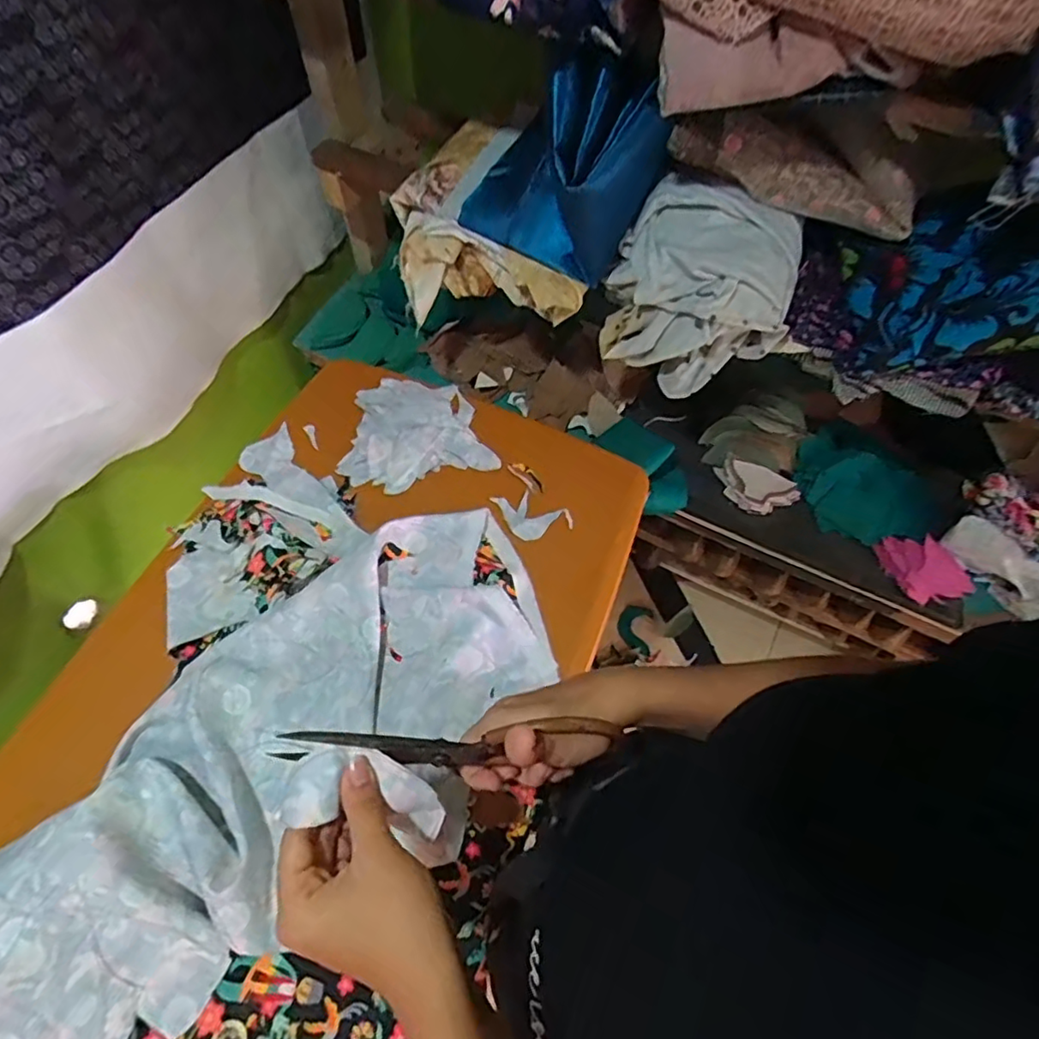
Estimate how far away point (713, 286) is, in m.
0.590
